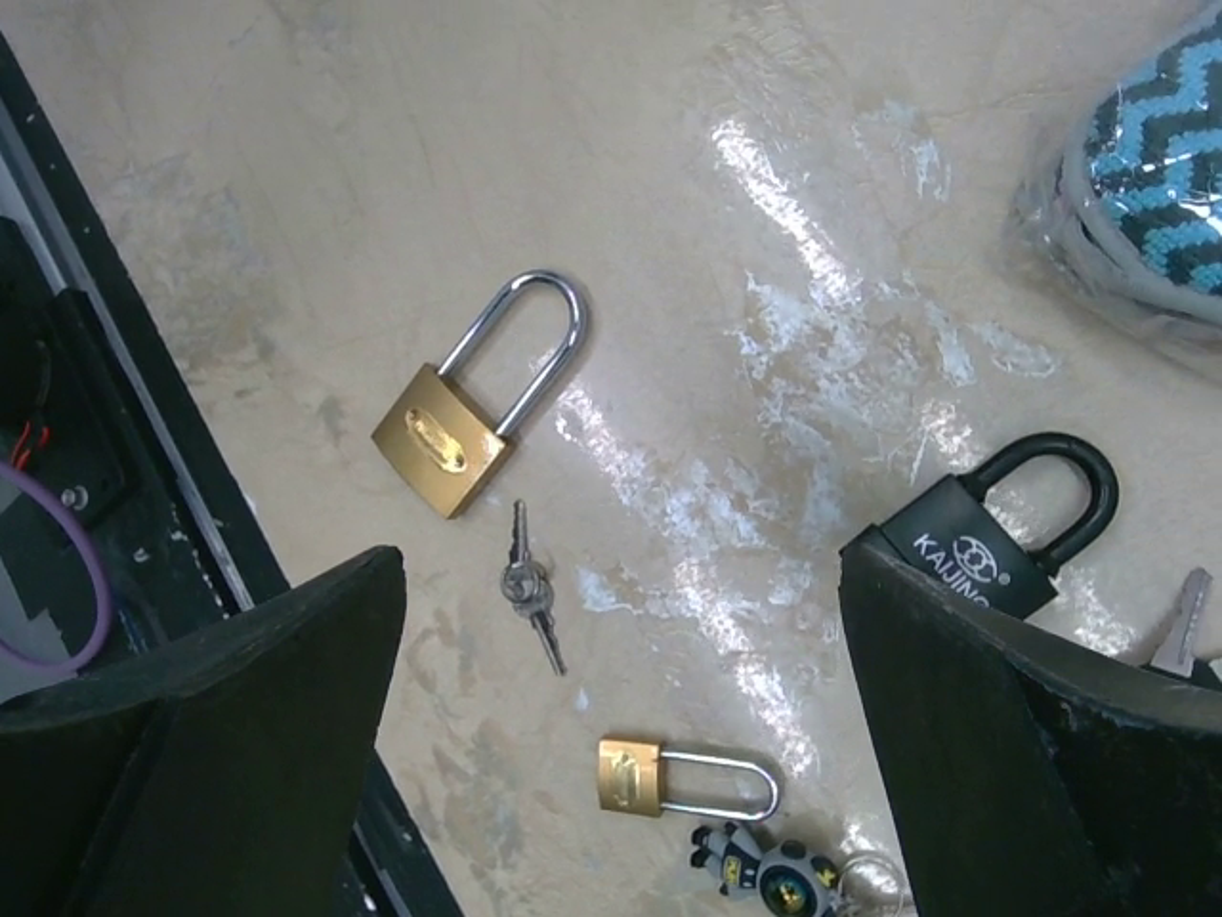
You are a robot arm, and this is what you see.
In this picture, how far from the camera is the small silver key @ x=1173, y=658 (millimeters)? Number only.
246
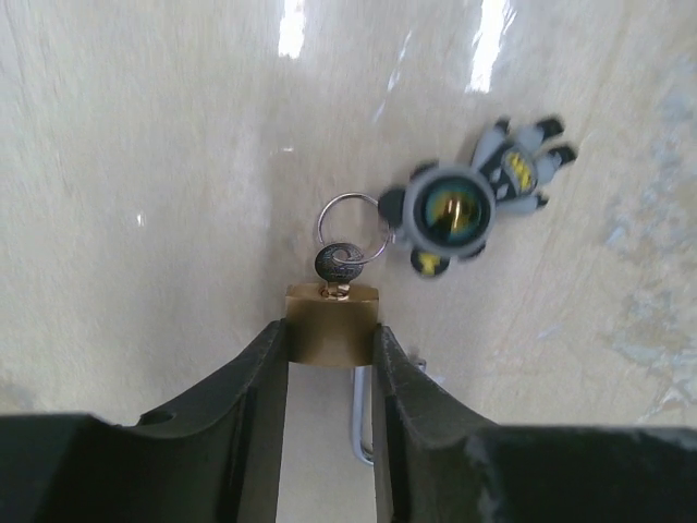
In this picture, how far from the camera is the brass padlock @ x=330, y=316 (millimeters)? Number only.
132
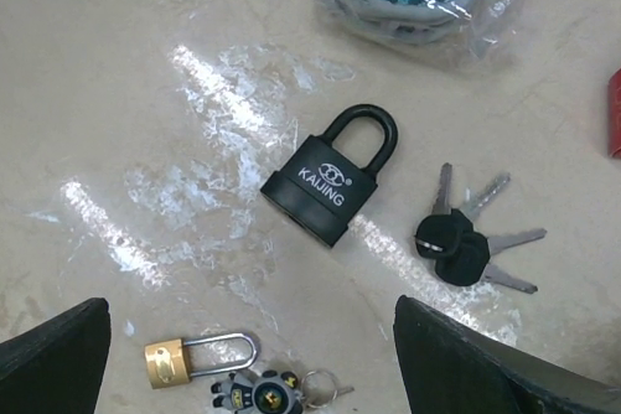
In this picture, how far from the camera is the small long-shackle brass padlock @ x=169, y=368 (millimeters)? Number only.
315
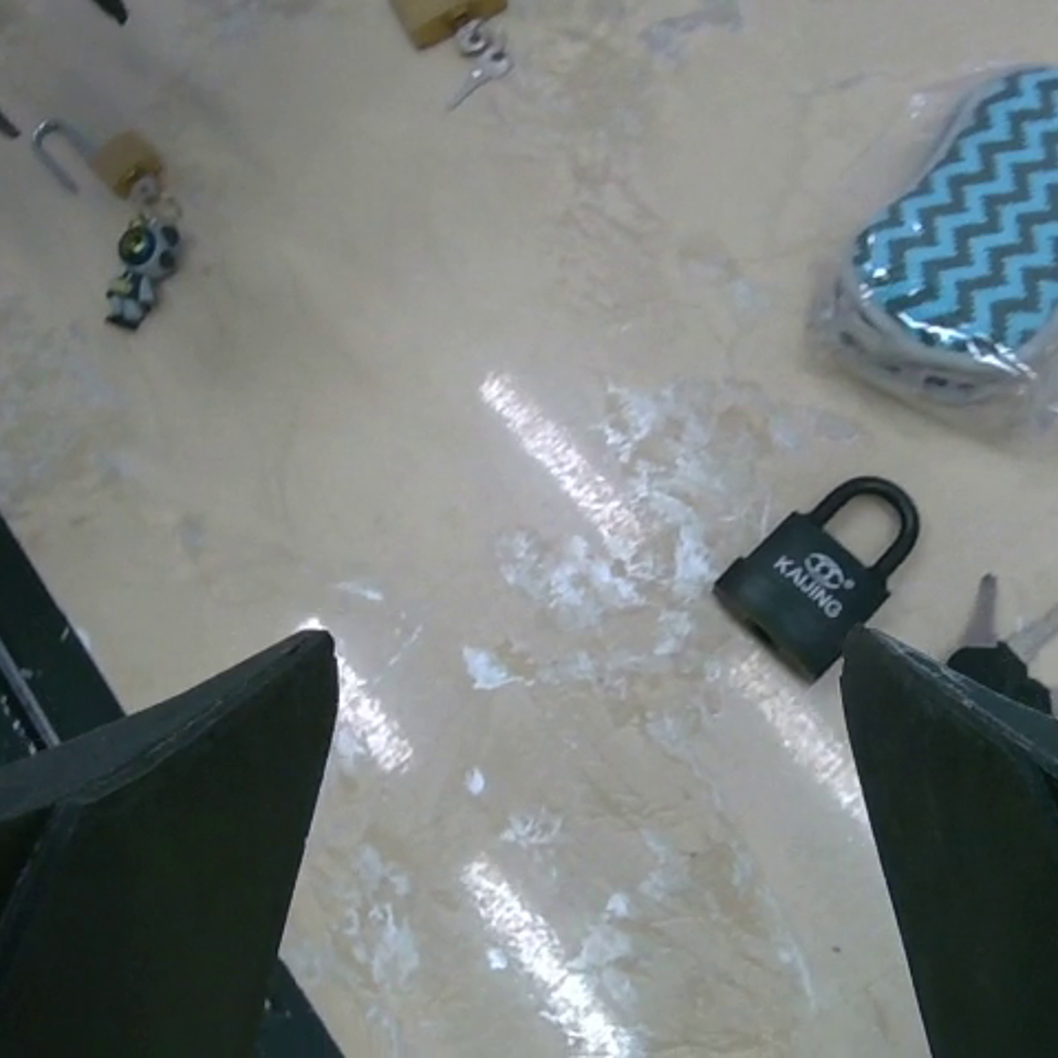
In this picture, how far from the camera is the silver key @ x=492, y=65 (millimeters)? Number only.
465
